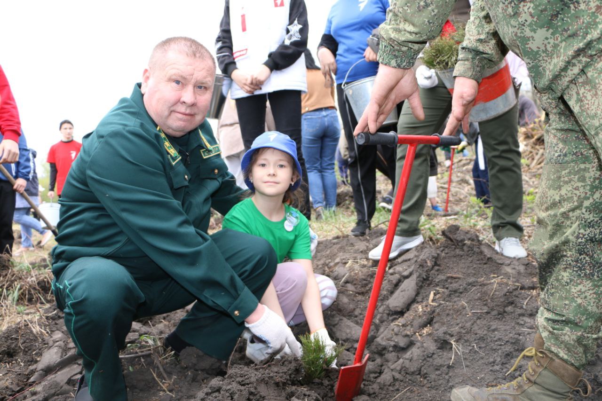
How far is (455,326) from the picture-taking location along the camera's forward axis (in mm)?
2559

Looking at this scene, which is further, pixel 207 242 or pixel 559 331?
pixel 207 242

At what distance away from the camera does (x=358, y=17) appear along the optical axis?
13.0 ft

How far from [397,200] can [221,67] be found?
2368 millimetres

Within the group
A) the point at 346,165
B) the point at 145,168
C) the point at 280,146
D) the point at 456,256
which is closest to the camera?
the point at 145,168

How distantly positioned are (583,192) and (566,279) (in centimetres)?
29

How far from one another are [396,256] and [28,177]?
13.1ft

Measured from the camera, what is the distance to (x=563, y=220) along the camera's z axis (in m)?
1.63

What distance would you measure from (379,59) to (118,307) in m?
1.39

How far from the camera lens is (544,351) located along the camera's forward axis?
1.73 metres

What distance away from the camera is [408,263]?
3.20 meters

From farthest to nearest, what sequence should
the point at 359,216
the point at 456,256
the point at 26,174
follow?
the point at 26,174 > the point at 359,216 > the point at 456,256

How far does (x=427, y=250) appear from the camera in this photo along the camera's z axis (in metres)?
3.22

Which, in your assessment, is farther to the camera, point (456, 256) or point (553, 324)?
point (456, 256)

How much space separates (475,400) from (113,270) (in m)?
1.50

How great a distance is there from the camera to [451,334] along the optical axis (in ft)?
8.20

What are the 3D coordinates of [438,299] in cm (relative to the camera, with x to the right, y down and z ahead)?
(77, 56, 283)

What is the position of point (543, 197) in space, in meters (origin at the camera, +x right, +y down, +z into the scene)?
(0.82, -0.01, 1.69)

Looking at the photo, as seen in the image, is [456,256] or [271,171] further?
[456,256]

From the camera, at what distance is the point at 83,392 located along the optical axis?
7.04 feet

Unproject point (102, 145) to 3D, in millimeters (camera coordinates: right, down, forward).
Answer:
(-798, -221, 2021)

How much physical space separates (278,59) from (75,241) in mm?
2079

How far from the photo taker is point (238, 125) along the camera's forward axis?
5328 mm
